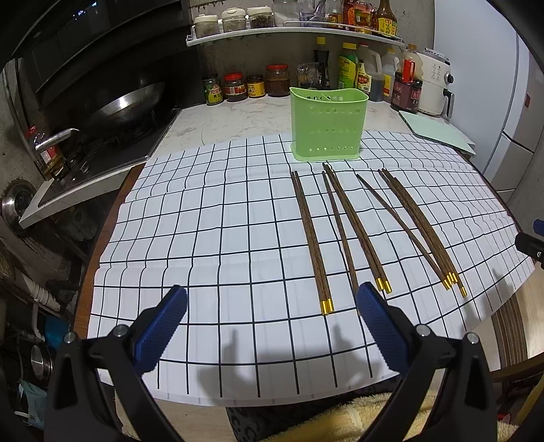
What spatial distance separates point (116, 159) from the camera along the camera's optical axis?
49.3 cm

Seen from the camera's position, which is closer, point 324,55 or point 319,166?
point 319,166

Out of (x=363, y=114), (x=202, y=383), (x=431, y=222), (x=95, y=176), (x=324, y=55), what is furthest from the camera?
(x=324, y=55)

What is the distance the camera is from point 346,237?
10.79 inches

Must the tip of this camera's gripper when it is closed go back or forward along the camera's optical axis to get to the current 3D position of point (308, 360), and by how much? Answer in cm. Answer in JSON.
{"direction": "forward", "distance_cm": 5.3}

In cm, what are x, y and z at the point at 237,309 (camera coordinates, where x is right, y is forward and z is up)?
(-3.8, 22.4, -9.1)

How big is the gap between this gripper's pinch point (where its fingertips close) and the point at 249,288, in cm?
11.7

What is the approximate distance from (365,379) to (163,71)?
3.337 feet

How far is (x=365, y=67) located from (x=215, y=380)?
983 mm

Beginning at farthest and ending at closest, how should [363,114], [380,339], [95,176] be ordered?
[95,176], [363,114], [380,339]

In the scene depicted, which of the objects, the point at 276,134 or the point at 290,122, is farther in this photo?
the point at 290,122

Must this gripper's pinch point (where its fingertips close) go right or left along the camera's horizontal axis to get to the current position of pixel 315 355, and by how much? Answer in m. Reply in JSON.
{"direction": "right", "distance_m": 0.046}

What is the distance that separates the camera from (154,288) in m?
0.241

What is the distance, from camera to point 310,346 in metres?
0.193

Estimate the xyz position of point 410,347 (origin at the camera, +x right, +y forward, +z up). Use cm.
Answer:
(5.1, 5.5, -4.4)

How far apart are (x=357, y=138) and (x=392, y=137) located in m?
0.195

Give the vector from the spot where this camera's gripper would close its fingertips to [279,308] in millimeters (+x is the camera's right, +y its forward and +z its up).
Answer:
(9, 92, -54)

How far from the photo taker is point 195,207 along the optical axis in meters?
0.331

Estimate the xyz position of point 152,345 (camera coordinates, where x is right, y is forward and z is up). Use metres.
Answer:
(-0.049, 0.066, -0.048)

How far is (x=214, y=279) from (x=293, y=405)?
0.176 meters

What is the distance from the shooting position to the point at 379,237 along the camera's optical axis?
0.880ft

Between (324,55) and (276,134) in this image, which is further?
(324,55)

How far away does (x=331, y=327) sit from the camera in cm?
20.3

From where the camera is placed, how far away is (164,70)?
56.0 cm

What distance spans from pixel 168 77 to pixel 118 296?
0.805m

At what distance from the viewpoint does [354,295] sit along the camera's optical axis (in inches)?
8.78

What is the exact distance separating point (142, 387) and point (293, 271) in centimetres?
22.1
